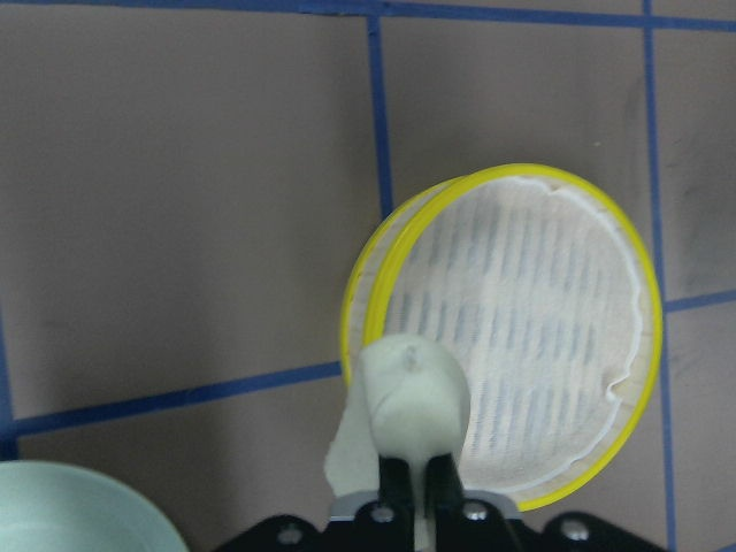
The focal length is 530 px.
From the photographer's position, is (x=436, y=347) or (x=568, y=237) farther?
(x=568, y=237)

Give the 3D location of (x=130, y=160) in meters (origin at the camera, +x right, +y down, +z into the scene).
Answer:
(-0.145, -0.068, 0.317)

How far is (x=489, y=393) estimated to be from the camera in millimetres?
344

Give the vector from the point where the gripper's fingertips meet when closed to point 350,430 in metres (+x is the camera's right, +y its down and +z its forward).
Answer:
(-0.020, -0.005, 0.021)

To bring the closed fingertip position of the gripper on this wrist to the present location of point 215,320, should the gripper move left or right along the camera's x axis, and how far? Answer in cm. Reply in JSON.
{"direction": "left", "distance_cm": 11.1}

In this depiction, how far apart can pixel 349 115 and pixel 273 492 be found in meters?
0.257

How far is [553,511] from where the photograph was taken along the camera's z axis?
1.401 feet

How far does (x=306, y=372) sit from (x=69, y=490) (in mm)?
151

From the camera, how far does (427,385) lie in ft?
0.525

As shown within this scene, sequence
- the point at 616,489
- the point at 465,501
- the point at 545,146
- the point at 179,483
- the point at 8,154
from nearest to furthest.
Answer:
the point at 465,501 → the point at 8,154 → the point at 179,483 → the point at 545,146 → the point at 616,489

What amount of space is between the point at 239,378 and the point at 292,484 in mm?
81

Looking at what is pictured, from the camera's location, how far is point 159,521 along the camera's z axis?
303 mm

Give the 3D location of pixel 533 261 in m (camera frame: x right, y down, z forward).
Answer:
(0.105, -0.009, 0.349)

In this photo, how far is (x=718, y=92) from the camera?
0.467 meters

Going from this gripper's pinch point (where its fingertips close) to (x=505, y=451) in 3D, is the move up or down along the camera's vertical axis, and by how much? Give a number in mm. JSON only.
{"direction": "down", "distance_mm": 54}

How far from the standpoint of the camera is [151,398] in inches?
12.80

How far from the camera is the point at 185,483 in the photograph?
0.333 meters

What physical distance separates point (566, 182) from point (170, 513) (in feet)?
1.060

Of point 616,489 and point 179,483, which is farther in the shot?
point 616,489

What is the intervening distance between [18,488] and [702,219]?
1.782 ft

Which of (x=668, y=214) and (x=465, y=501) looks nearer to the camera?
(x=465, y=501)

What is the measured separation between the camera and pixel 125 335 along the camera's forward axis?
319 millimetres

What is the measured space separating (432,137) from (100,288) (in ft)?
0.784

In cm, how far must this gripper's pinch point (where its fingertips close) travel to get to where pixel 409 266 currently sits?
18.5

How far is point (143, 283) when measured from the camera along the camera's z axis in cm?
32.2

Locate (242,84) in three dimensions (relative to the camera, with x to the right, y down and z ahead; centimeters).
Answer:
(-8.3, -12.0, 33.6)

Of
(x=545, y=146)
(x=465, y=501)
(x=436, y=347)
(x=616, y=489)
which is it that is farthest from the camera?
(x=616, y=489)
